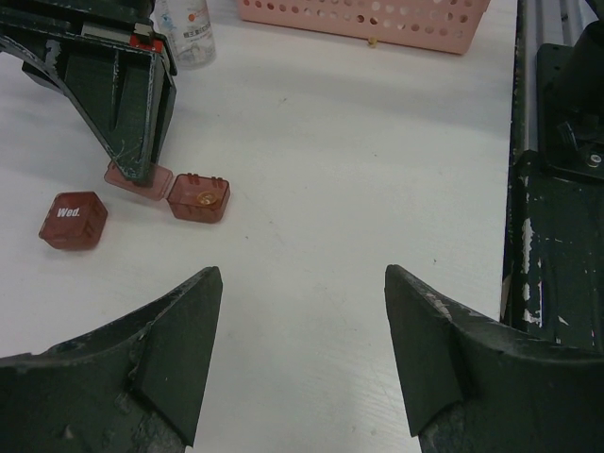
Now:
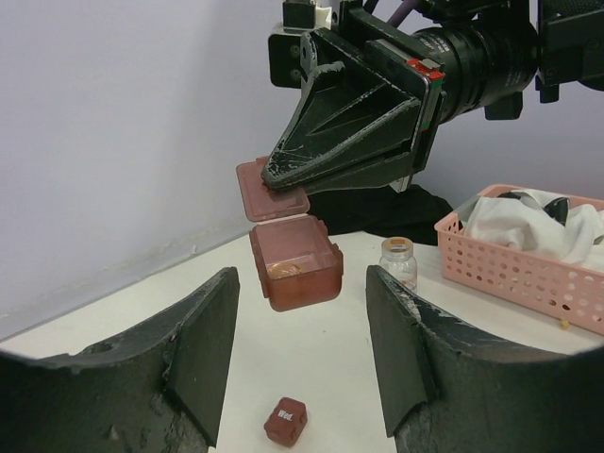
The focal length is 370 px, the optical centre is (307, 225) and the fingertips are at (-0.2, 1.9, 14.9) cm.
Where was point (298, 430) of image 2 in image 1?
[96, 224]
